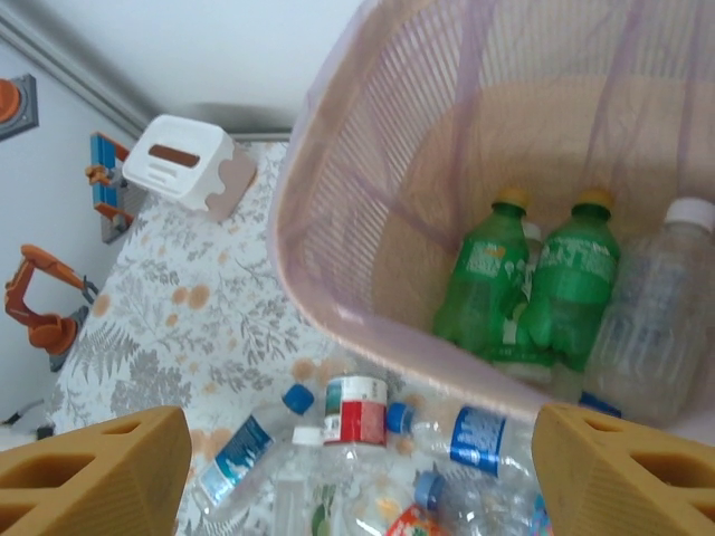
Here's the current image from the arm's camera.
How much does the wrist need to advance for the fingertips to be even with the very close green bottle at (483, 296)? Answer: 252 millimeters
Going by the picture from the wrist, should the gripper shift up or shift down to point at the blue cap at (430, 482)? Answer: down
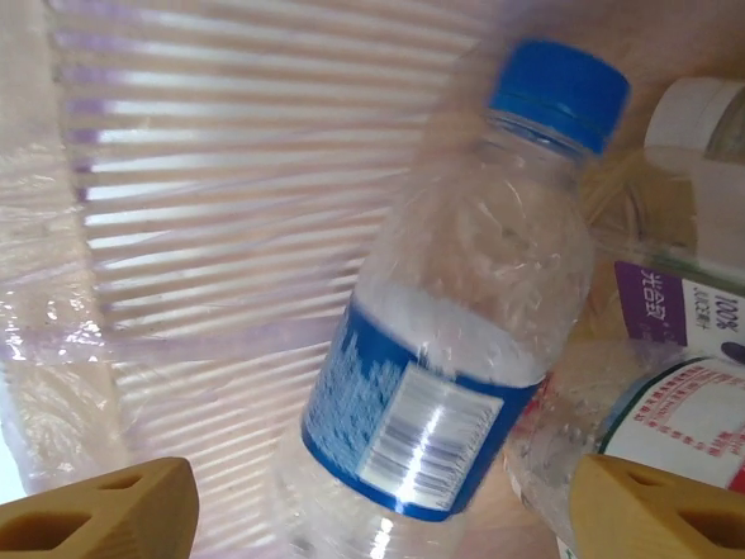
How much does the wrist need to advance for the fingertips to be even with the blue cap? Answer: 53 millimeters
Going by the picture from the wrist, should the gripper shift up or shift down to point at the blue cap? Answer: up
